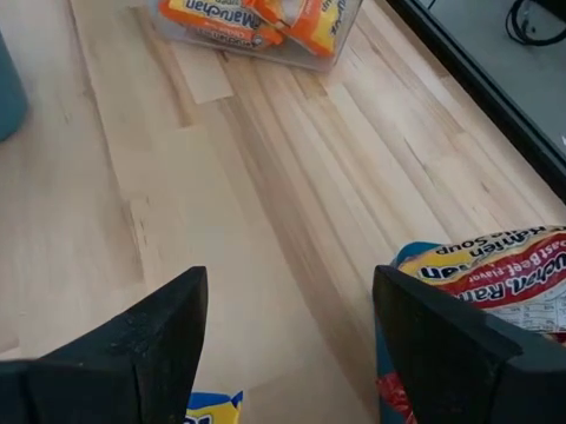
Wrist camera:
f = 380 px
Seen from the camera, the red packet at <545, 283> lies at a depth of 7.5in.
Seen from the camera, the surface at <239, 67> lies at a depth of 16.6in.
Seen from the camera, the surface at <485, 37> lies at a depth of 78.6in.
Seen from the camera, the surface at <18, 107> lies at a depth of 13.1in.
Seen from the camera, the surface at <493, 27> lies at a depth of 80.6in.
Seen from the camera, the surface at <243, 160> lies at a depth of 14.1in.
